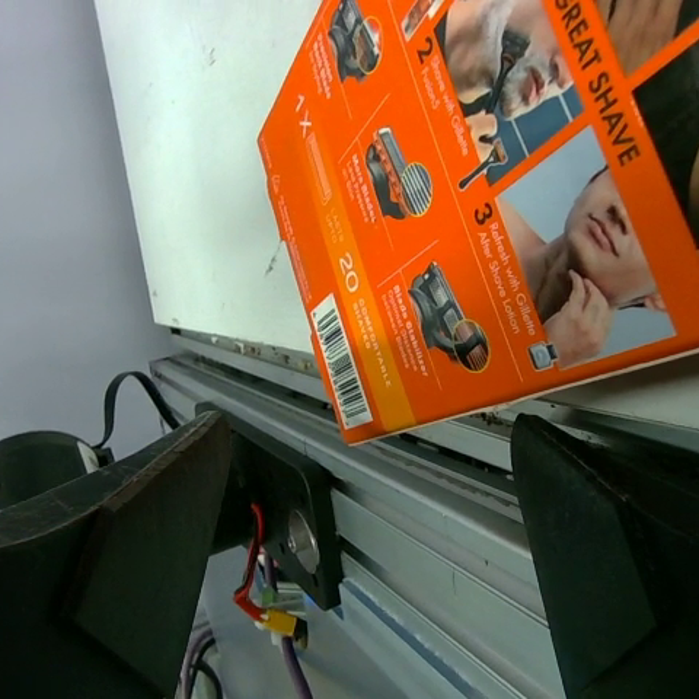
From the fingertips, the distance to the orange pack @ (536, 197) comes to 7.6 cm.
